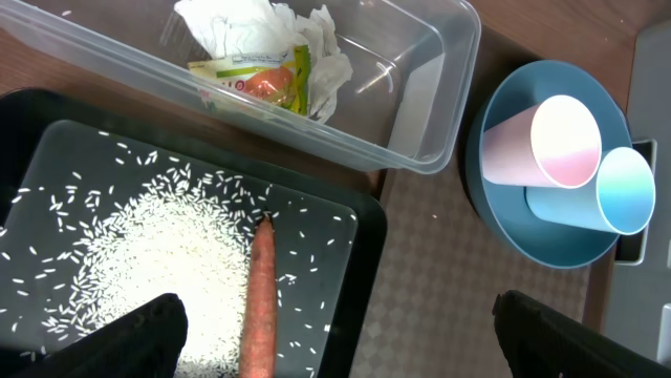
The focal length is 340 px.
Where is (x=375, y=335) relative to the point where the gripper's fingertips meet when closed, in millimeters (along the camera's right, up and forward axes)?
(35, -97, 211)

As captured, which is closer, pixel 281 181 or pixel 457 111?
pixel 457 111

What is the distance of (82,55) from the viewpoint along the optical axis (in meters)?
0.220

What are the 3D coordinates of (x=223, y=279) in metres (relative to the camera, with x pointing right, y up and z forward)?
(-0.090, -0.071, 0.267)

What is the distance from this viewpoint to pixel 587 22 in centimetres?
42.3

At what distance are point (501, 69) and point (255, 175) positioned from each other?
0.292 meters

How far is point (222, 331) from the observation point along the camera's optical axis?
0.867 feet

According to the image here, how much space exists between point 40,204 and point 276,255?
0.170 metres

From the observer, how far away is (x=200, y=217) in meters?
0.266

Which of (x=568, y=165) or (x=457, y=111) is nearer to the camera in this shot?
(x=457, y=111)

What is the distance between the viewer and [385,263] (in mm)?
312

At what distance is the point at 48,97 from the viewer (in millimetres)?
232

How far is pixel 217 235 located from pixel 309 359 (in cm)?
12.9

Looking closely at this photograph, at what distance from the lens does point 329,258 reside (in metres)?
0.297

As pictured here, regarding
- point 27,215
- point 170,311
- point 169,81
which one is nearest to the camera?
point 170,311

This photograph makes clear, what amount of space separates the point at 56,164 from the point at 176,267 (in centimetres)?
11.1

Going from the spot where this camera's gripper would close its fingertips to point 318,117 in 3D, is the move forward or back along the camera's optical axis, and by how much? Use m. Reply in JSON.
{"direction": "forward", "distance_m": 0.165}

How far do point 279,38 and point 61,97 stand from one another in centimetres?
15.8

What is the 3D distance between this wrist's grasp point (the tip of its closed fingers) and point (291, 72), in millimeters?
193

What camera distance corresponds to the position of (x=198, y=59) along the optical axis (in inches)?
10.79

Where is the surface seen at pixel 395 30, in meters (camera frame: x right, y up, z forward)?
(0.049, 0.135, 0.289)

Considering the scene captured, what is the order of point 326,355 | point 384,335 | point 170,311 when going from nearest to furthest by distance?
point 170,311
point 326,355
point 384,335

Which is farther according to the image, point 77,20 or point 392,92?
point 392,92

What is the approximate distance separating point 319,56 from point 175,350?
22.1 centimetres

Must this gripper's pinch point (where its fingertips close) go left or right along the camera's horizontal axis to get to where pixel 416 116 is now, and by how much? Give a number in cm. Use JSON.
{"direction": "right", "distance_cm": 6.6}

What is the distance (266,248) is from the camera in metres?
0.266

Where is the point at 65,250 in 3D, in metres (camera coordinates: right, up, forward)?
(-0.193, -0.043, 0.238)
